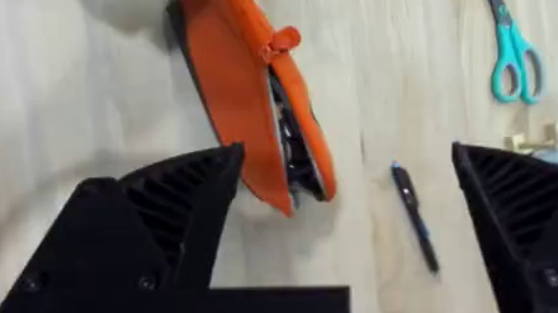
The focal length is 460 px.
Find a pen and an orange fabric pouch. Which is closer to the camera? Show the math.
Pen: pixel (398, 172), depth ~ 50.4 cm
Orange fabric pouch: pixel (253, 89), depth ~ 37.1 cm
Depths: 37.1 < 50.4
Answer: orange fabric pouch
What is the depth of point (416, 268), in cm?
51.9
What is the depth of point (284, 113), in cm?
37.8
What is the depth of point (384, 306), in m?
0.504
